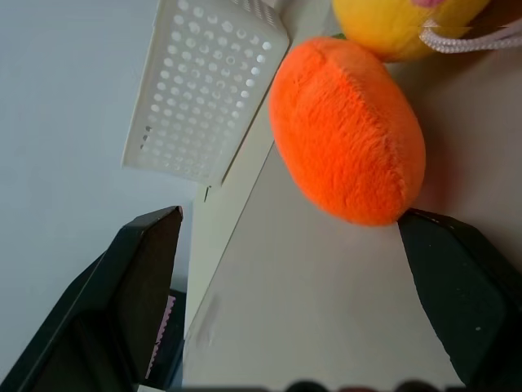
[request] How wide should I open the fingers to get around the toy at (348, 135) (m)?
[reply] 0.046
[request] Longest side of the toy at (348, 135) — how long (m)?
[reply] 0.067
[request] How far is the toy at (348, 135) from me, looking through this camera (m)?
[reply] 0.093
